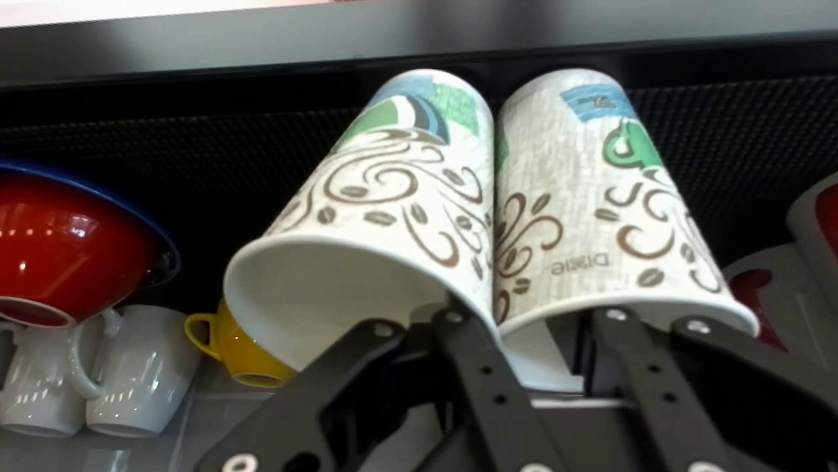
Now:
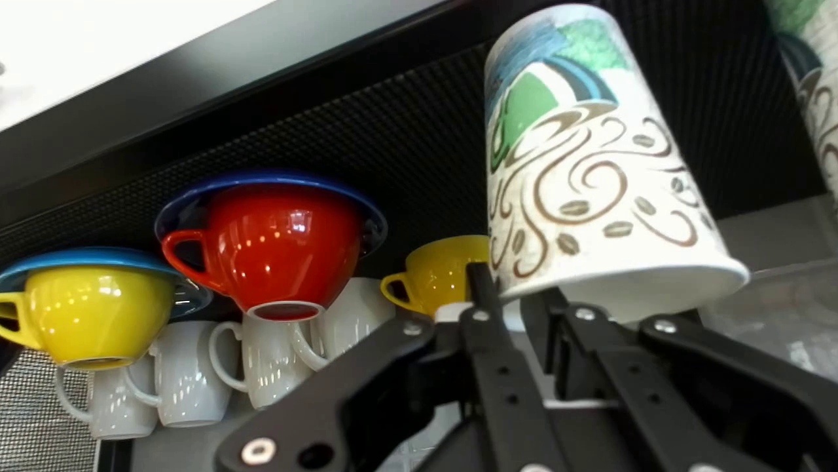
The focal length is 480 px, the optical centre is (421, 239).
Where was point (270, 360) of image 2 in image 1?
[40, 376]
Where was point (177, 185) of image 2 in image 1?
out of view
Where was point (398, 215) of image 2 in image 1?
[207, 252]
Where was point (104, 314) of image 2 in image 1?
out of view
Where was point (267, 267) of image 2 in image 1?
[22, 263]
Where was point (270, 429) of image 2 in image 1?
on the gripper
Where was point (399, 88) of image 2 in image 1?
[199, 129]
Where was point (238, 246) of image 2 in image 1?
[0, 233]
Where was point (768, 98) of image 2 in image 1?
hidden
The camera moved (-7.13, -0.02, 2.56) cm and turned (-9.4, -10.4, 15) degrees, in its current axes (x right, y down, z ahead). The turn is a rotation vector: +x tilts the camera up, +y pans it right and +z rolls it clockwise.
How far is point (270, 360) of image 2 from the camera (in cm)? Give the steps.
Match in image 1: (40, 376)
Lens distortion: small
Without the rotation = (40, 376) rotated by (9.4, 10.4, -15) degrees = (207, 354)
Disparity in x = 207 - 270 = -63 px
Pixels from centre = 207 - 421 = -214 px
Depth = (focal length · move right - pixels from centre · move ahead) / disparity = (480 · (-7.13) - (-214) · 2.56) / (-63) = (-3422.4 - (-547.84)) / (-63) = -2874.56 / (-63) = 45.6 cm
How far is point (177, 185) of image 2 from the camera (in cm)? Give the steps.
Match in image 1: out of view, so can't triangulate
Depth ≈ 26.4 cm
